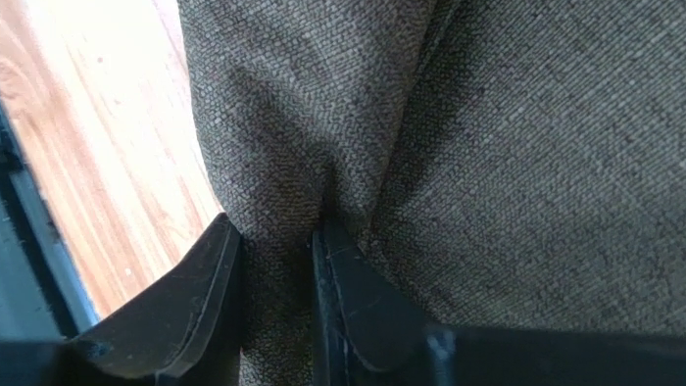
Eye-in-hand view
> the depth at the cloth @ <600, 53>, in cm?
11
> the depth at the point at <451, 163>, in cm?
13
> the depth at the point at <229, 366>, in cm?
9
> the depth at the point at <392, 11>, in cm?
11
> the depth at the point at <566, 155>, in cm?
12
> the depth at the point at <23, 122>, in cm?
25
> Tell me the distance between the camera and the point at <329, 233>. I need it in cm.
13
